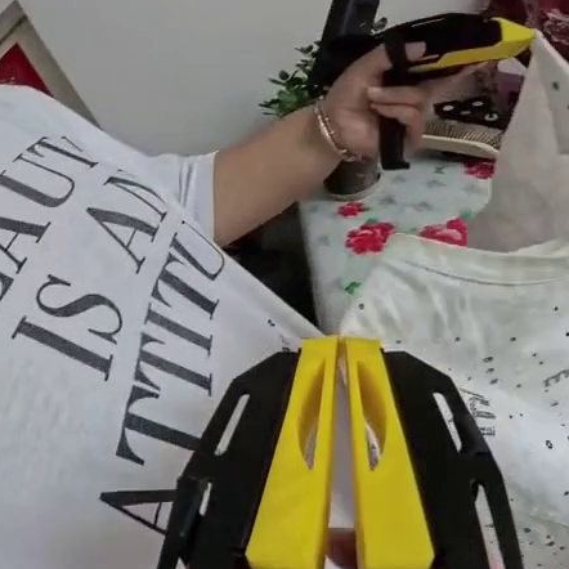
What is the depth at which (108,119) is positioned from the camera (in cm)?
117.4

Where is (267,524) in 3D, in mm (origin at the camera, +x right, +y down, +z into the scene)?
(-4, 45, 59)

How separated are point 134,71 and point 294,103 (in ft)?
2.27

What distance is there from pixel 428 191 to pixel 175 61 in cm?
91.8

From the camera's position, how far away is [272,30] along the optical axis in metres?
1.08

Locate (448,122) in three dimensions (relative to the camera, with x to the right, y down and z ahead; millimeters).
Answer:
(489, -517, 1008)

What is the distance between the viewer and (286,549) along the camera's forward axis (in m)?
0.05

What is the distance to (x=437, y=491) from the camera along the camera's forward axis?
0.199ft

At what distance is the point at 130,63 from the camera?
1081mm

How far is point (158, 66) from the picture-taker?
1.10m

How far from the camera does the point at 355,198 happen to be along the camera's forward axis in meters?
1.02

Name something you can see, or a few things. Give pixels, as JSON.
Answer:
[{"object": "white t-shirt", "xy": [555, 325]}]

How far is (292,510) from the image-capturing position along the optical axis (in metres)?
0.06
